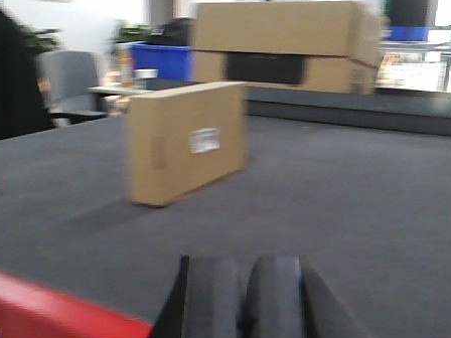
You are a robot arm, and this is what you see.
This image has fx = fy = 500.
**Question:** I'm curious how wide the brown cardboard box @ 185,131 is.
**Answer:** Something like 14.2 cm.

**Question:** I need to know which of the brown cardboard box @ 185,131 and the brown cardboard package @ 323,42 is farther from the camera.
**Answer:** Looks like the brown cardboard package.

